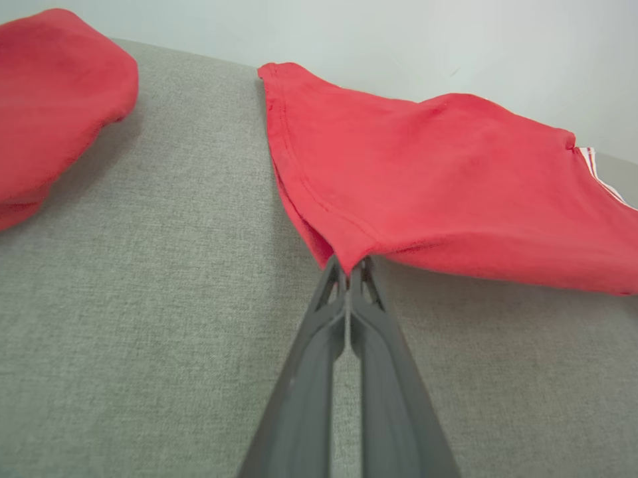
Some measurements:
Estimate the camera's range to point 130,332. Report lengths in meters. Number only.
0.155
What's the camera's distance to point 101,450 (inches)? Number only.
5.1
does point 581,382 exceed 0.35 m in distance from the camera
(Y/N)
N
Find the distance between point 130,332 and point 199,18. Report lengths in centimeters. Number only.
46.5
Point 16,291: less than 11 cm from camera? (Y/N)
N
